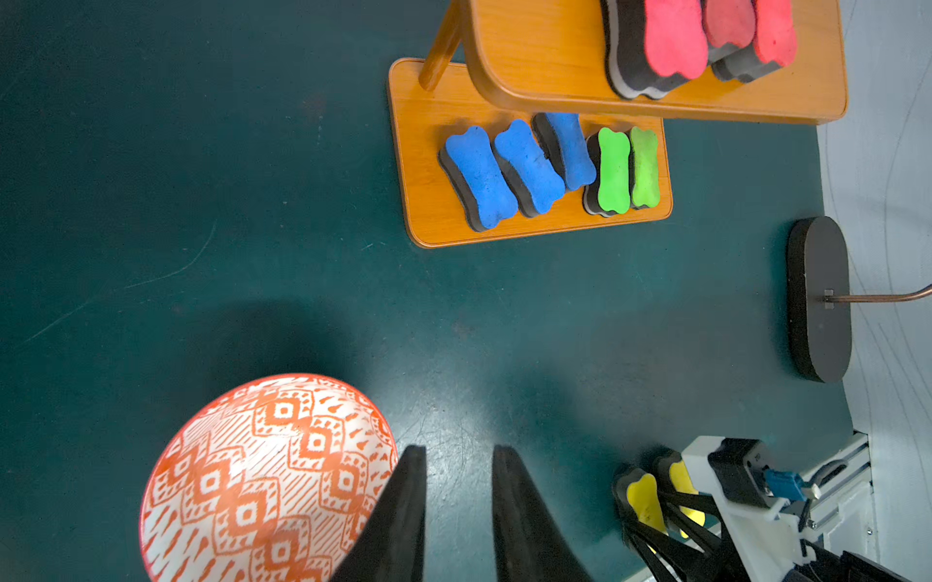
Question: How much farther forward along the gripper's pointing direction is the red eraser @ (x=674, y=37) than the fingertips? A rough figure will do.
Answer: 10cm

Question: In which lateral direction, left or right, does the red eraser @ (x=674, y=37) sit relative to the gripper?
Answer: Right

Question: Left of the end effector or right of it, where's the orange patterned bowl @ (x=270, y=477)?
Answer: Left

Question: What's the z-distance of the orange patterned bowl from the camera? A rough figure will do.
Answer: 20cm

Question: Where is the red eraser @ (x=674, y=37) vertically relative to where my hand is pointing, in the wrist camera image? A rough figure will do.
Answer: Up 11cm

